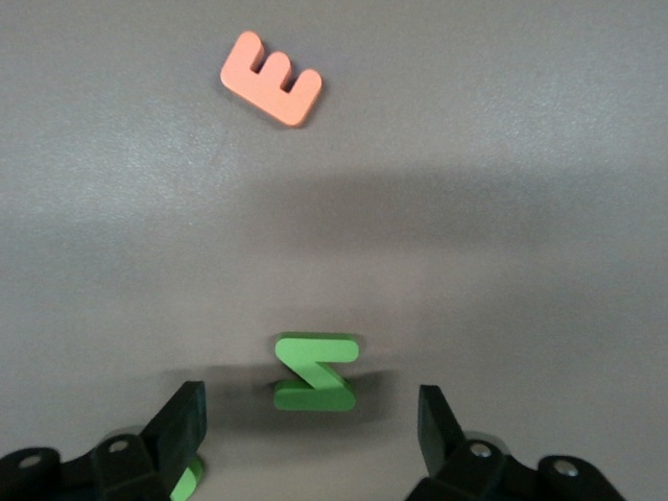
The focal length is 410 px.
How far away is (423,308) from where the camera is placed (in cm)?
16.2

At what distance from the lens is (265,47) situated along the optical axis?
142mm

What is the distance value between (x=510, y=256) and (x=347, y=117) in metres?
0.084

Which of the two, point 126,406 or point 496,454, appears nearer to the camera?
point 496,454

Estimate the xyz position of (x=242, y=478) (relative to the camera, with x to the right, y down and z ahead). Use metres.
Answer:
(-0.040, 0.095, 0.170)

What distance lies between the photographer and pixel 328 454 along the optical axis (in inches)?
6.70

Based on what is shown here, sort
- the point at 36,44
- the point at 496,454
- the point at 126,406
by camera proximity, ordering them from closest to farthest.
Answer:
1. the point at 496,454
2. the point at 36,44
3. the point at 126,406

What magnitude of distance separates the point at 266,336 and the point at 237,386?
24 mm

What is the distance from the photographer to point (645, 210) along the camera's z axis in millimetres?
160

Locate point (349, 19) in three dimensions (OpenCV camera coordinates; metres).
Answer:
(0.004, -0.083, 0.142)

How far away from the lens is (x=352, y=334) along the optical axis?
16.2 centimetres

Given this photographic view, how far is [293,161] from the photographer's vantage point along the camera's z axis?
149 millimetres

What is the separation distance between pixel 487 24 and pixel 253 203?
0.107 m

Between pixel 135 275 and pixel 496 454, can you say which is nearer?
pixel 496 454

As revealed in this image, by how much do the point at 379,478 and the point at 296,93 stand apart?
15.9 cm

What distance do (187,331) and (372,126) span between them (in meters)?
0.105

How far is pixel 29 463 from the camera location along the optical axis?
0.097 meters

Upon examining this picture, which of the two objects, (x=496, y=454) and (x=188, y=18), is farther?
(x=188, y=18)

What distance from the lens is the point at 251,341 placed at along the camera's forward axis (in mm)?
160

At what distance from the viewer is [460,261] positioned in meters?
0.159

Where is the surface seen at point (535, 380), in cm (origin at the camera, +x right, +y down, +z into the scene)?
(8.4, 5.3, 17.0)

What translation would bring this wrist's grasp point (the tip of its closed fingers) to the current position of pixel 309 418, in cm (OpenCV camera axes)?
(-0.1, 0.5, 0.3)

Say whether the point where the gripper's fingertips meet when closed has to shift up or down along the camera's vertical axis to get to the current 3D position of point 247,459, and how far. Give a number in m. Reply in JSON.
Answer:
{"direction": "down", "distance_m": 0.024}

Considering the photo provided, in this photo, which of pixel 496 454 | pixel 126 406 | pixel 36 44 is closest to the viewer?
pixel 496 454

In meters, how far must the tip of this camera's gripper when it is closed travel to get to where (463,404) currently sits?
0.064

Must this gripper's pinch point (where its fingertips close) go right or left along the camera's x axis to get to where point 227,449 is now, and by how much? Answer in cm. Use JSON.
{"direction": "left", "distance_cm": 3.6}
